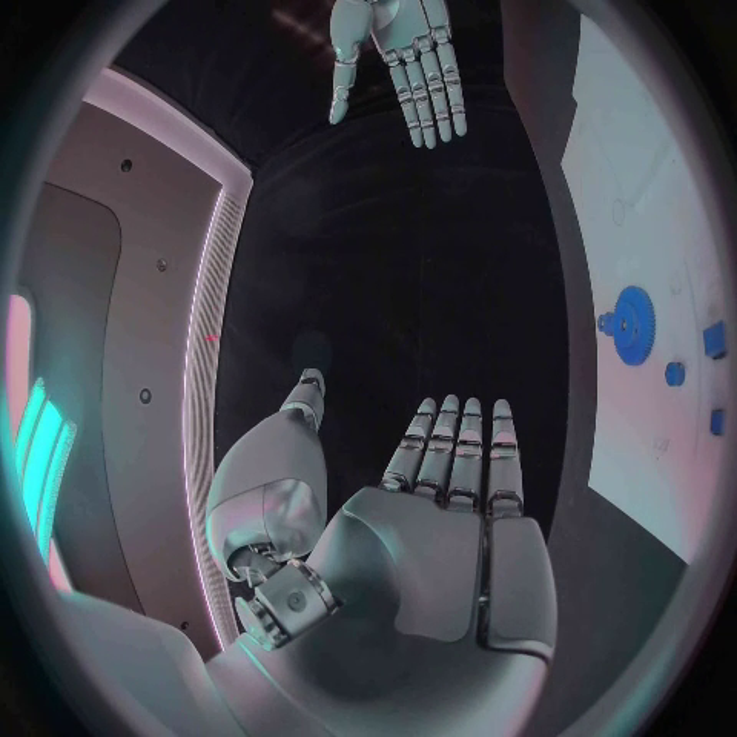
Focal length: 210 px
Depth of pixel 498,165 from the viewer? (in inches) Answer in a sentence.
Pixel 498,165 sits 22.0 in from the camera.

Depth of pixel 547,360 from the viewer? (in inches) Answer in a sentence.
Pixel 547,360 sits 18.6 in from the camera.

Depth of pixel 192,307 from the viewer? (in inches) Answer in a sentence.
Pixel 192,307 sits 38.0 in from the camera.

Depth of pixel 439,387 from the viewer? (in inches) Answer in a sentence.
Pixel 439,387 sits 23.8 in from the camera.

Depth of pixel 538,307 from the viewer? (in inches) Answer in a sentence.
Pixel 538,307 sits 19.4 in from the camera.

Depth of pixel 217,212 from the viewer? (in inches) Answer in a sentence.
Pixel 217,212 sits 39.9 in from the camera.

